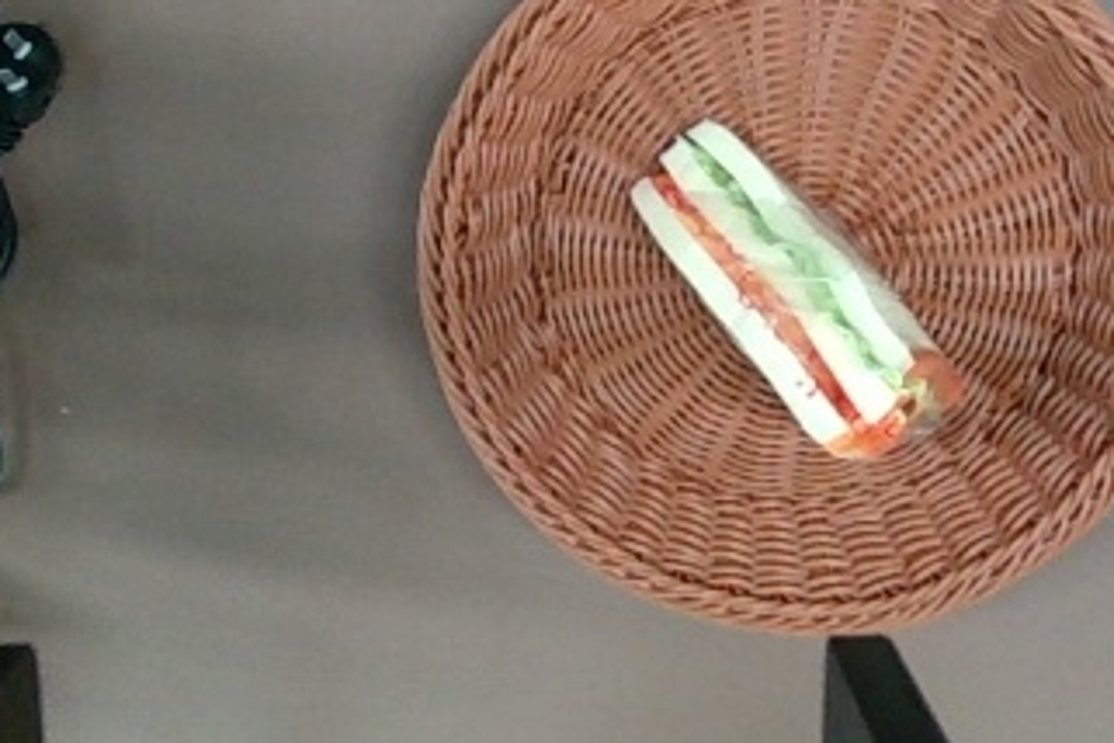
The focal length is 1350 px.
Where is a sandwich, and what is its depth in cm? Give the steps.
Position in the image: (796, 289)
Edge pixels: (731, 335), (848, 243)
Span in the image = √((848 - 731)² + (335 - 243)²) = 149 px
Actual span ≈ 5.2 cm
Distance = focal length × actual span / span in the image = 1350 × 5.2 / 149 = 47.1 cm
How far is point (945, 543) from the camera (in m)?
0.54
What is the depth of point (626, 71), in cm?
53.9
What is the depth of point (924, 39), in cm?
51.9
